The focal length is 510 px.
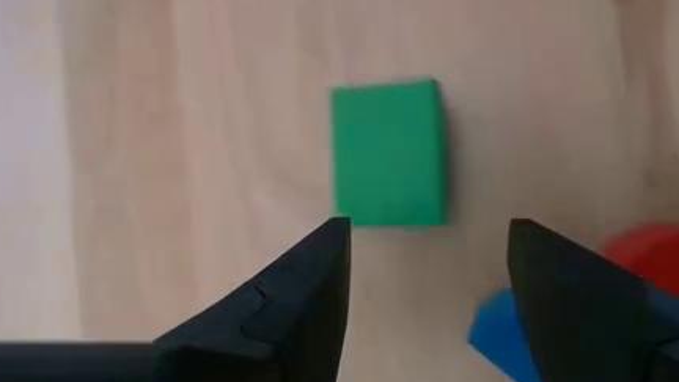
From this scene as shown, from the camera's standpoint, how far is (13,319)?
7.68 inches

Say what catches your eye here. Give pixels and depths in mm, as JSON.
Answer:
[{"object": "green block", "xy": [387, 153], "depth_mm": 132}]

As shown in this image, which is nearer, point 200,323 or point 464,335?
point 200,323

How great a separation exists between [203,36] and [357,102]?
0.070m

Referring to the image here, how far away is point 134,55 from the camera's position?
18.2cm

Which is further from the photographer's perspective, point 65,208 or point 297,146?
point 65,208

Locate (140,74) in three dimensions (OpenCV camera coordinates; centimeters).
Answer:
(-6.9, -4.1, 18.1)

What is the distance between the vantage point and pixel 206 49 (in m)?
0.173

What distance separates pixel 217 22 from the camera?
17.2 centimetres

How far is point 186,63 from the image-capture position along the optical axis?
0.576ft

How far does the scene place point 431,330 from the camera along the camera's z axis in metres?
0.148

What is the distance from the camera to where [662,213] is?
0.129m

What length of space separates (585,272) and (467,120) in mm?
77

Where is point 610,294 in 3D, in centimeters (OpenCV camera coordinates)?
(3.8, 1.5, 6.9)

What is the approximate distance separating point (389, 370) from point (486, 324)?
0.125 ft

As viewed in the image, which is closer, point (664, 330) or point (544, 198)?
point (664, 330)

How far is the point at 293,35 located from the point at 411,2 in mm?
39

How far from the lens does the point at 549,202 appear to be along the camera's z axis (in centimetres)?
13.9
